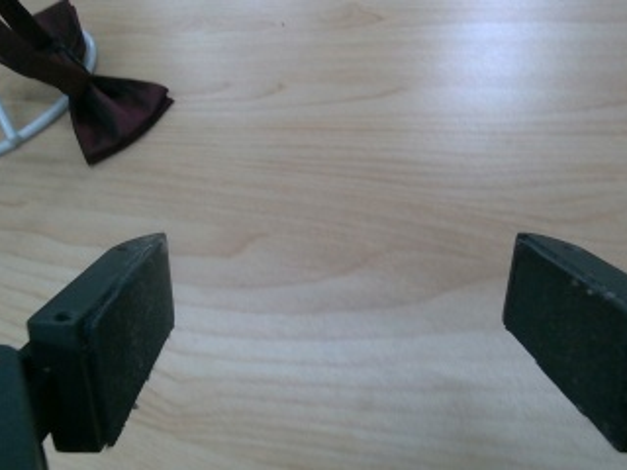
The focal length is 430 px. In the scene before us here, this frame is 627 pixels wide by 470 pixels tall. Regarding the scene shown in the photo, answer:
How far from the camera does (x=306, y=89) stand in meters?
0.23

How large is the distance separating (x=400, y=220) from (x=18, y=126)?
237mm

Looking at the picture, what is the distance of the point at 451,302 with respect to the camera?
0.517 feet

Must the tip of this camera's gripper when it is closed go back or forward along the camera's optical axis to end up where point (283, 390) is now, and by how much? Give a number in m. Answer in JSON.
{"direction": "forward", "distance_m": 0.039}

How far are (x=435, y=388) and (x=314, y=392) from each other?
4.1 cm

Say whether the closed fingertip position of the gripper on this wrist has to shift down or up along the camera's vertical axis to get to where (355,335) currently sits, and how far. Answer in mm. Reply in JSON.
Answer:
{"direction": "down", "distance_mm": 31}

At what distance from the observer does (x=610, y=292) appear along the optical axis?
7.1cm

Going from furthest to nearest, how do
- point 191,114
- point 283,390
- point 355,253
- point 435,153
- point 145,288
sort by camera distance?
point 191,114
point 435,153
point 355,253
point 283,390
point 145,288

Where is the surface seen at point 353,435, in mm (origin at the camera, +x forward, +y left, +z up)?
(140, -13, -66)

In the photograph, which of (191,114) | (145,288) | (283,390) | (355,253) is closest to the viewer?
(145,288)

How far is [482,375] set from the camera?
14.3 centimetres

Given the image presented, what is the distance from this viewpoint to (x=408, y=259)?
0.17m

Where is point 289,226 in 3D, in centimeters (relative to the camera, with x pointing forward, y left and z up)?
(18.7, 1.1, 0.4)

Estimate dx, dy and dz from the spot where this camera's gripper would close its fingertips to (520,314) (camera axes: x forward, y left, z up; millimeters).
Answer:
(-18, -39, -11)

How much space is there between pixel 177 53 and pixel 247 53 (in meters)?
0.05

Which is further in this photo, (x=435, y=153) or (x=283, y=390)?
(x=435, y=153)

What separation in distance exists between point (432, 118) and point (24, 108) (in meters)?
0.25

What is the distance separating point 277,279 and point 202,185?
67 millimetres

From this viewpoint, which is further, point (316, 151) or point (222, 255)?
point (316, 151)

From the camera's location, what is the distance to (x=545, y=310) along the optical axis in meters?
0.09

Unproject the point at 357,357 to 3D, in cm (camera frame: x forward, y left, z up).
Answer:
(15.3, -1.6, -4.4)

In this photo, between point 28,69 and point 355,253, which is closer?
point 355,253

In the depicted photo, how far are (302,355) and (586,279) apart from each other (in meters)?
0.10

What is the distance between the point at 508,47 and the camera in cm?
22.4

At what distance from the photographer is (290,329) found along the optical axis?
0.532ft

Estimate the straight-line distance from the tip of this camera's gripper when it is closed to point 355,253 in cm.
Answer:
6.3

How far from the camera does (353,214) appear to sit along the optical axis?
7.29 inches
